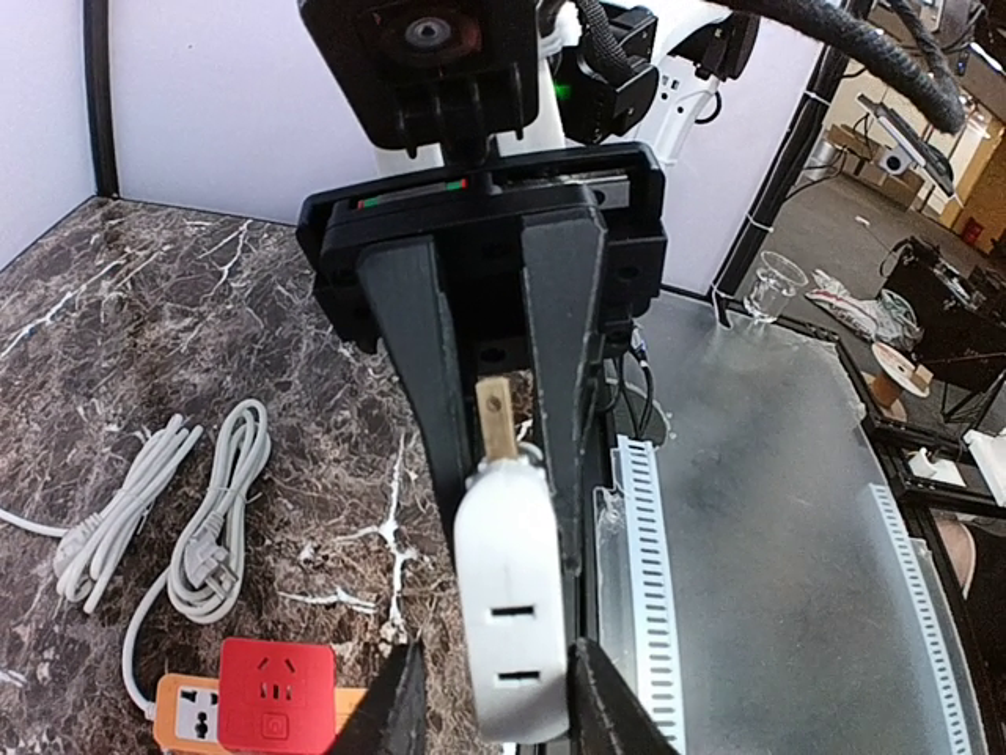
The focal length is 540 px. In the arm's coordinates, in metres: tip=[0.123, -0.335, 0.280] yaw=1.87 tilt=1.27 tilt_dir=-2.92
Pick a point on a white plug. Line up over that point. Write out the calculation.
White plug: at (505, 526)
Going straight down, the gripper lands at: (502, 665)
Offset right in the picture ~ -0.005 m
Offset up in the picture ~ 0.014 m
Picture right, in the arm's axes = (cos(yaw), sin(yaw)) = (cos(1.87), sin(1.87)) = (-0.295, 0.956)
Picture up, in the arm's axes = (-sin(yaw), cos(yaw)) = (-0.956, -0.295)
Move = offset right * picture right + offset up * picture up = -0.005 * (-0.295, 0.956) + 0.014 * (-0.956, -0.295) = (-0.012, -0.009) m
New position = tip + move = (0.123, -0.335) + (-0.012, -0.009) = (0.111, -0.344) m
Distance to move = sqrt((-0.012)**2 + (-0.009)**2) = 0.015 m
Already lined up (within 0.02 m)? 0.015 < 0.02, so yes
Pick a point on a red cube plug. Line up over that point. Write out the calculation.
Red cube plug: at (277, 711)
Going straight down, the gripper lands at: (502, 665)
Offset right in the picture ~ -0.068 m
Offset up in the picture ~ 0.019 m (as if seen from straight overhead; perspective puts the point's pixel below the landing spot)
Picture right, in the arm's axes = (cos(yaw), sin(yaw)) = (cos(1.87), sin(1.87)) = (-0.295, 0.956)
Picture up, in the arm's axes = (-sin(yaw), cos(yaw)) = (-0.956, -0.295)
Move = offset right * picture right + offset up * picture up = -0.068 * (-0.295, 0.956) + 0.019 * (-0.956, -0.295) = (0.002, -0.071) m
New position = tip + move = (0.123, -0.335) + (0.002, -0.071) = (0.125, -0.406) m
Distance to move = sqrt(0.002**2 + (-0.071)**2) = 0.071 m
Already lined up (within 0.02 m)? 0.071 >= 0.02, so no
